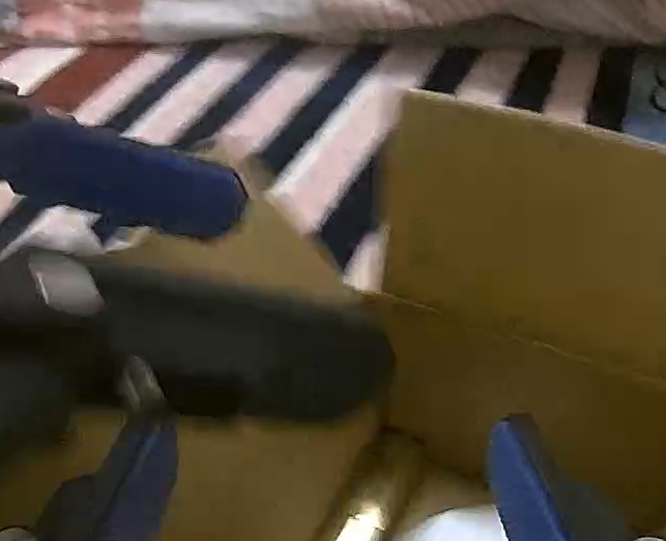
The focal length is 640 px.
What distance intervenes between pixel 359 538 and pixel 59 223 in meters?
0.284

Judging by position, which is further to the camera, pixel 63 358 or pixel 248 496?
pixel 248 496

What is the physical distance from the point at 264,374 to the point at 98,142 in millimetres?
76

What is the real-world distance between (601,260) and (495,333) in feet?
0.140

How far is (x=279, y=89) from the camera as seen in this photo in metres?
0.489

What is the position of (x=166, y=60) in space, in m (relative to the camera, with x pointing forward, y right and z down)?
(0.529, -0.147, -0.185)

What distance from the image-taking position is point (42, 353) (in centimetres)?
6.5

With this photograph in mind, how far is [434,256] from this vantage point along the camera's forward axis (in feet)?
0.637

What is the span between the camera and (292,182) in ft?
1.352

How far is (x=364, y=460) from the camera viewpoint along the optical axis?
0.840ft

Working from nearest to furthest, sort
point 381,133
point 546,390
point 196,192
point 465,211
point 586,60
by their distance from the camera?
point 196,192, point 465,211, point 546,390, point 381,133, point 586,60

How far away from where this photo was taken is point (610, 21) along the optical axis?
1.476ft

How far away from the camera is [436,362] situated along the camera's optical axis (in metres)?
0.221

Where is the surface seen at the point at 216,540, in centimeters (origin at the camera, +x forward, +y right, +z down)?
(17.5, -3.4, 8.0)

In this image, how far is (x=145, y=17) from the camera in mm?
528

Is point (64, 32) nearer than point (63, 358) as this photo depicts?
No

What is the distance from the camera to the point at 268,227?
18.4 centimetres

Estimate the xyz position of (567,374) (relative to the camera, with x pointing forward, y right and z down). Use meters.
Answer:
(0.196, 0.076, 0.034)

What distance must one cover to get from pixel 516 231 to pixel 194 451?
109 mm

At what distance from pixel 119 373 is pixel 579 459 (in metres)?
0.197

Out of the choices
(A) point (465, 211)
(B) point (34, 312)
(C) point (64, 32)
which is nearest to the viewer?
(B) point (34, 312)

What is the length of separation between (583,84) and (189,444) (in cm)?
44.5

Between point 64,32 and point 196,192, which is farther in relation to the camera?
point 64,32
